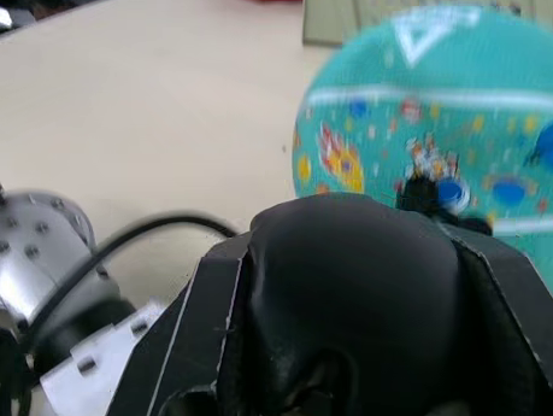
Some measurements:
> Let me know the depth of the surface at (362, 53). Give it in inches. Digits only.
9.2
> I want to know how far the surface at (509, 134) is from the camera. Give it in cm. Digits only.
19.0
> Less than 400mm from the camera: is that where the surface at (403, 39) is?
yep
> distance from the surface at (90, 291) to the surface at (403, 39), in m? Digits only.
0.188
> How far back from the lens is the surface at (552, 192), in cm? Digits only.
18.9
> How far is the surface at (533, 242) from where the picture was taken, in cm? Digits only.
19.6
